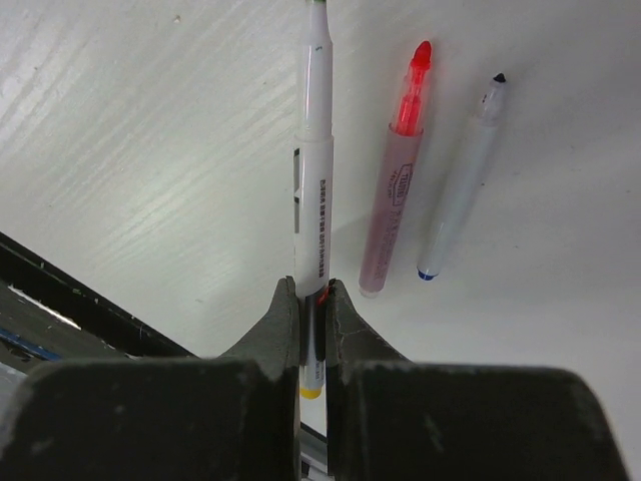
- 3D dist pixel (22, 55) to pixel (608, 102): 18.5 centimetres.
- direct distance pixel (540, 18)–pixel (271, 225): 11.4 centimetres.
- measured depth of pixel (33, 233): 19.5 centimetres.
